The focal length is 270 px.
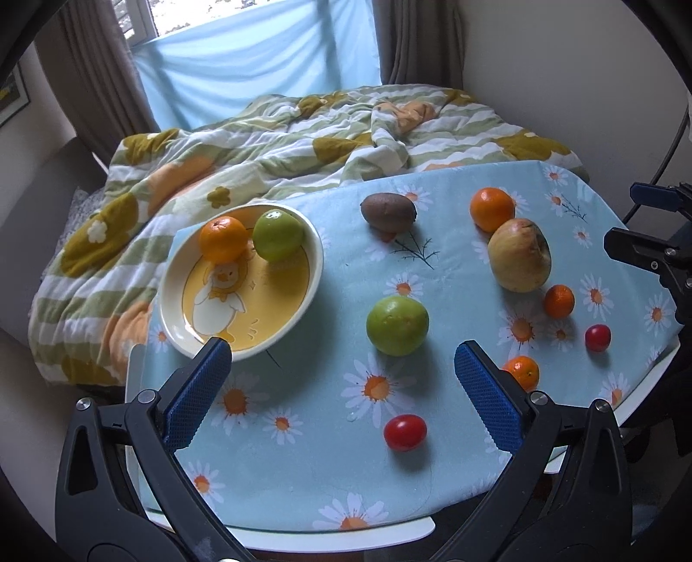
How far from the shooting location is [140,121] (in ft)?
3.016

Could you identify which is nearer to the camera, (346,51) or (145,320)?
(145,320)

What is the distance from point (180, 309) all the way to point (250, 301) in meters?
0.092

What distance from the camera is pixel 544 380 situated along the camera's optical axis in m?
0.180

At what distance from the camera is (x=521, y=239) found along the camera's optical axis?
0.197m

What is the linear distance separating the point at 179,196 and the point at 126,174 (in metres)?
0.373

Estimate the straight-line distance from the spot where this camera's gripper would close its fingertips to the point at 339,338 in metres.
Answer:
0.114

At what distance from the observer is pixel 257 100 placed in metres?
1.071

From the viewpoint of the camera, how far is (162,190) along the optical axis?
0.654 meters

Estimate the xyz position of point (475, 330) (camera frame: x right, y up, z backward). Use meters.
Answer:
(0.124, -0.062, -0.225)

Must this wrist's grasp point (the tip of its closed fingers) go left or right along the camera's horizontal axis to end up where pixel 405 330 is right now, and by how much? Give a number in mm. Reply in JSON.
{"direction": "right", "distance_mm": 46}

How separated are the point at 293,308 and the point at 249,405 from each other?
4.12 inches

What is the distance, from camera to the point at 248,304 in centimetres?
26.4

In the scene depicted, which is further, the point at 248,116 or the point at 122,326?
the point at 248,116

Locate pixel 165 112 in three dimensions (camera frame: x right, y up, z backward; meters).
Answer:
(-1.000, 0.847, -1.056)

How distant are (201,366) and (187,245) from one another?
264mm

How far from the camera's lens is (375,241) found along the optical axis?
302 mm

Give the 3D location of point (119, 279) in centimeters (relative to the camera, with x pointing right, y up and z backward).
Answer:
(-60.2, -4.2, -52.4)

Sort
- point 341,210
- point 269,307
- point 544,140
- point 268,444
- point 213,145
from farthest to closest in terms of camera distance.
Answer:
point 213,145 > point 544,140 > point 341,210 > point 269,307 > point 268,444

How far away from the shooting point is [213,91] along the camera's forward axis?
1.095m

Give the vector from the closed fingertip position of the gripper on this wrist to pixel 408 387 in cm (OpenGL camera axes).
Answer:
(5.4, -7.0, -7.4)

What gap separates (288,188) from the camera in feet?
2.137

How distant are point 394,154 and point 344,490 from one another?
0.648 m

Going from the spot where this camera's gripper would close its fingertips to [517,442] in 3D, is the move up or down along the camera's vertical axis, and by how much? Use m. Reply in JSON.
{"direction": "down", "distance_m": 0.018}

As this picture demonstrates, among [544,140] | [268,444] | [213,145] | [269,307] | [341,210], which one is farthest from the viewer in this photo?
[213,145]

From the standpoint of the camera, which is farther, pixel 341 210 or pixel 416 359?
pixel 341 210

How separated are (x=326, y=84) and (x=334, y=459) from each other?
5.213 feet
